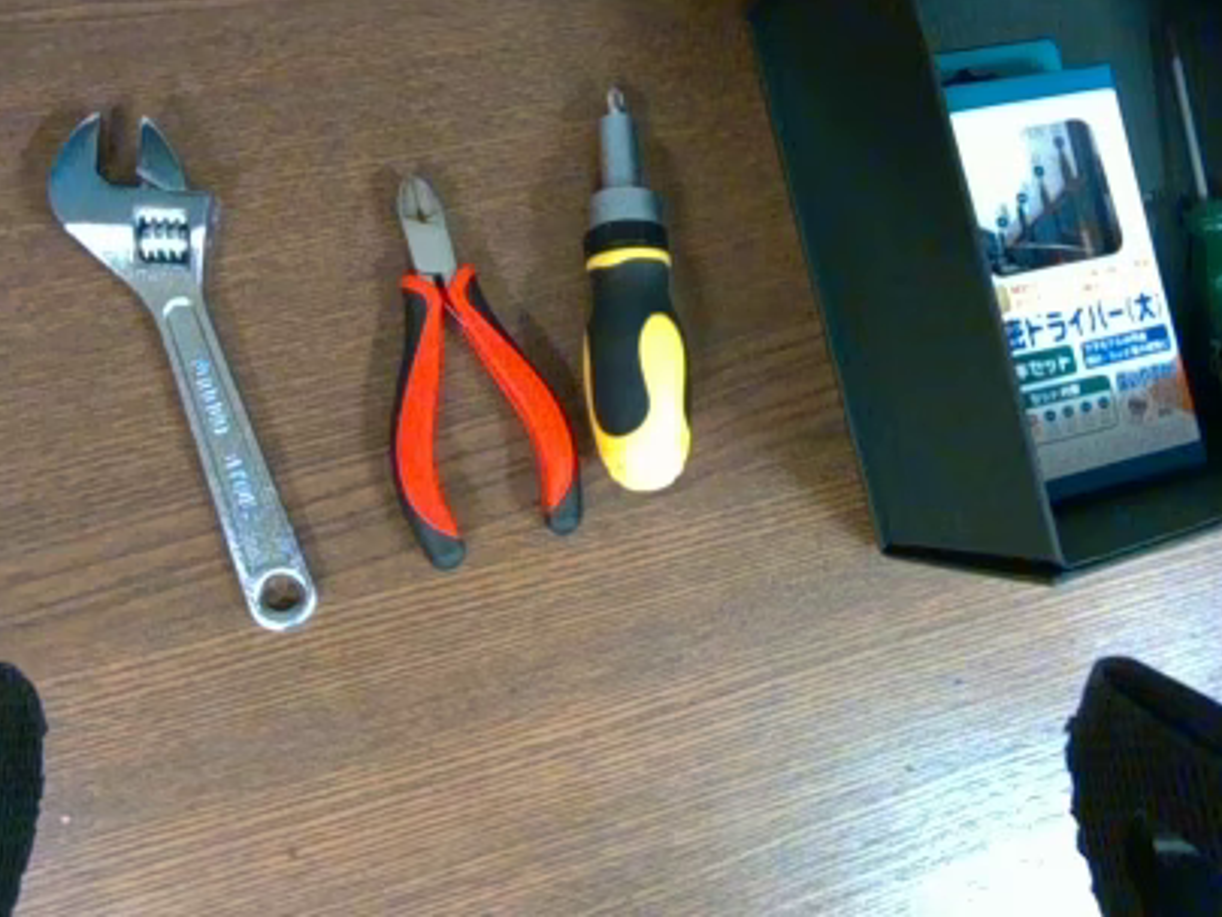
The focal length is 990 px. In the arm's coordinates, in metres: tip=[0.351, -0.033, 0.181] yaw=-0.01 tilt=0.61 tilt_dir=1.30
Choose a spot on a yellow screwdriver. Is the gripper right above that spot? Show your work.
Yellow screwdriver: pixel (633, 343)
Where the gripper would land: (458, 573)
Offset right in the picture ~ 0.044 m
Offset up in the picture ~ 0.064 m
Picture right, in the arm's axes = (cos(yaw), sin(yaw)) = (cos(-0.01), sin(-0.01)) = (1.000, -0.010)
Picture up, in the arm's axes = (-sin(yaw), cos(yaw)) = (0.010, 1.000)
Move = offset right * picture right + offset up * picture up = 0.044 * (1.000, -0.010) + 0.064 * (0.010, 1.000) = (0.045, 0.064) m
New position = tip + move = (0.351, -0.033) + (0.045, 0.064) = (0.396, 0.031) m
Length of the move = sqrt(0.045**2 + 0.064**2) = 0.078 m
Lined up (within 0.02 m)? 0.078 >= 0.02, so no
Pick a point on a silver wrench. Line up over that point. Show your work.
Silver wrench: pixel (143, 222)
Where the gripper would land: (458, 573)
Offset right in the picture ~ -0.088 m
Offset up in the picture ~ 0.095 m
Picture right, in the arm's axes = (cos(yaw), sin(yaw)) = (cos(-0.01), sin(-0.01)) = (1.000, -0.010)
Picture up, in the arm's axes = (-sin(yaw), cos(yaw)) = (0.010, 1.000)
Move = offset right * picture right + offset up * picture up = -0.088 * (1.000, -0.010) + 0.095 * (0.010, 1.000) = (-0.087, 0.096) m
New position = tip + move = (0.351, -0.033) + (-0.087, 0.096) = (0.264, 0.063) m
Length of the move = sqrt((-0.087)**2 + 0.096**2) = 0.130 m
Lined up already (within 0.02 m)? 0.130 >= 0.02, so no
